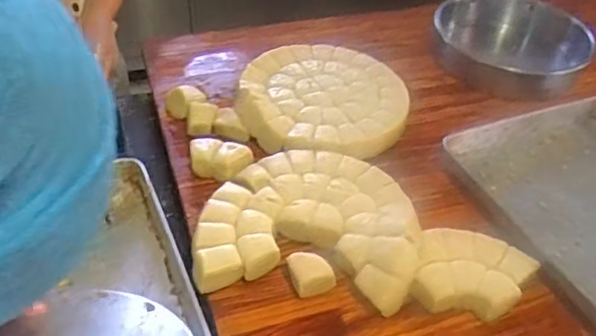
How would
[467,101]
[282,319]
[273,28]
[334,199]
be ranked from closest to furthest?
[282,319] → [334,199] → [467,101] → [273,28]

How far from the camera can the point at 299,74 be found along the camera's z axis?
1136mm

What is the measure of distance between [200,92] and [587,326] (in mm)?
738

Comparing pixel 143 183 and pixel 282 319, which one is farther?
pixel 143 183

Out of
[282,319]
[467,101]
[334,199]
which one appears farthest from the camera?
[467,101]

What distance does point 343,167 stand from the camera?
3.082 feet

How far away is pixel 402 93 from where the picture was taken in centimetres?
110.0

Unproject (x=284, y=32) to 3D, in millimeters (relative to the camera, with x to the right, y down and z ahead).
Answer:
(-30, -311, 1339)

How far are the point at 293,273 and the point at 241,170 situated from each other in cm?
21.8

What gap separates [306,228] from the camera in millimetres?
843

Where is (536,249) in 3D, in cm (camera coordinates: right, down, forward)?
(35.0, 12.0, 85.7)

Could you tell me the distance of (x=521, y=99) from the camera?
1.206 metres

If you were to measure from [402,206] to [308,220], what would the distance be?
0.147 metres

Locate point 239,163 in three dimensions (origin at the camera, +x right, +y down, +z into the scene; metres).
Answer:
(-0.096, -0.008, 0.953)

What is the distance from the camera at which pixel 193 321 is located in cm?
76.6

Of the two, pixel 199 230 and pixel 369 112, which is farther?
pixel 369 112

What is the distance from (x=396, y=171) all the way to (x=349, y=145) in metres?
0.096

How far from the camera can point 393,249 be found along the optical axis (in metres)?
0.793

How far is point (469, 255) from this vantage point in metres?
0.831

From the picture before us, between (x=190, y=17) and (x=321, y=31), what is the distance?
103.4 centimetres

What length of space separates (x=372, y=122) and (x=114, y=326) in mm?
558

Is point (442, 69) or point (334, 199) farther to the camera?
point (442, 69)

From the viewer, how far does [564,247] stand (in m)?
0.891
